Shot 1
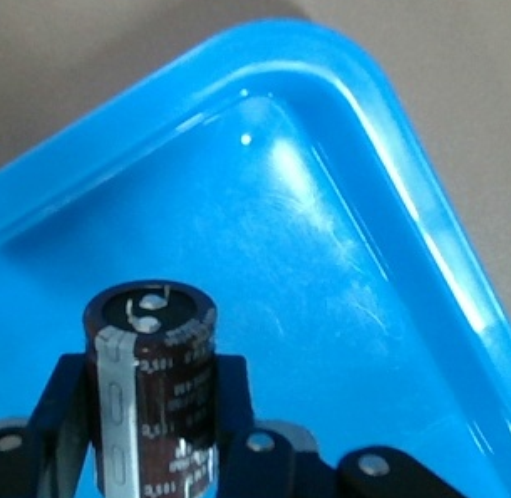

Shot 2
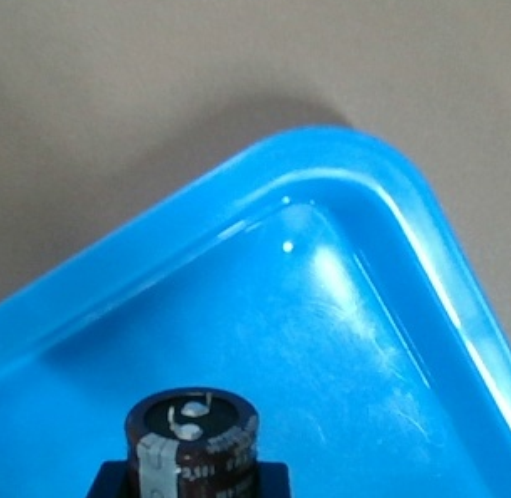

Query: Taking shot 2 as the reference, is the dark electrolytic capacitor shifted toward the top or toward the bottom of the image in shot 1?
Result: toward the top
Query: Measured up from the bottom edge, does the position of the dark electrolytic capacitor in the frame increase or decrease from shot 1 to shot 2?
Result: decrease
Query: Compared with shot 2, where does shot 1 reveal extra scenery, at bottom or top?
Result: bottom
